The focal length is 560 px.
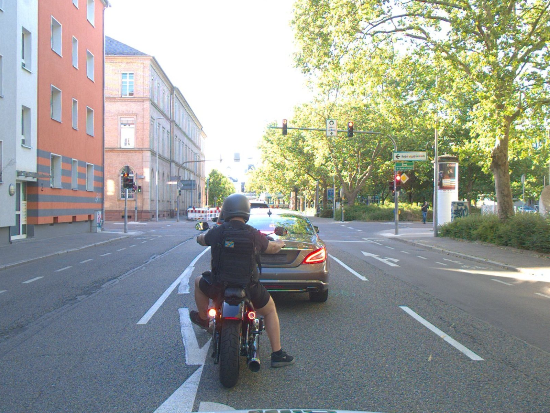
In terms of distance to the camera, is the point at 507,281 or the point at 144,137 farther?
the point at 144,137

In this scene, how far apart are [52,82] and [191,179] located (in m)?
54.3

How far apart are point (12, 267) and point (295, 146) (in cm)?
5770

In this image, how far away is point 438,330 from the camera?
276 inches

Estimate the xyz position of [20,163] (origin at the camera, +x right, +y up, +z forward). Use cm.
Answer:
(-926, 146, 1995)

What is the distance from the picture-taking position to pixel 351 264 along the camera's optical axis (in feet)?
47.9

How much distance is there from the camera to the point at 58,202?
78.3ft

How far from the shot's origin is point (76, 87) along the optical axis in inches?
1036

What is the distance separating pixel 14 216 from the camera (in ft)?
63.4

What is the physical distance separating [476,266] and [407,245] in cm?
739

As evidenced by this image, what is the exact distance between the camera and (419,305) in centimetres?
868

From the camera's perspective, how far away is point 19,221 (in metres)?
21.1

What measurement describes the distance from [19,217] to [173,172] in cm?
3959

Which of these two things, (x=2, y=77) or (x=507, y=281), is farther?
(x=2, y=77)

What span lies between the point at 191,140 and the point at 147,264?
64427 millimetres

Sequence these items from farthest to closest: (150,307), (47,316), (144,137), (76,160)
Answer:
(144,137) → (76,160) → (150,307) → (47,316)

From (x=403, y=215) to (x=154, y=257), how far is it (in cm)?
3925

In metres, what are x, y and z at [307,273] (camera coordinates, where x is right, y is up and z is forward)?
(0.46, -0.91, 7.91)

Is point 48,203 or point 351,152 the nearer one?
point 48,203

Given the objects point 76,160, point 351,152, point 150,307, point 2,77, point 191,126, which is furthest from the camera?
point 191,126

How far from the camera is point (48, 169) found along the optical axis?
22592 millimetres

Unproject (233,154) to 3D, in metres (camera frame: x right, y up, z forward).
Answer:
(-3.86, 4.66, 51.72)

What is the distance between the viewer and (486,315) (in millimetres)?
8094
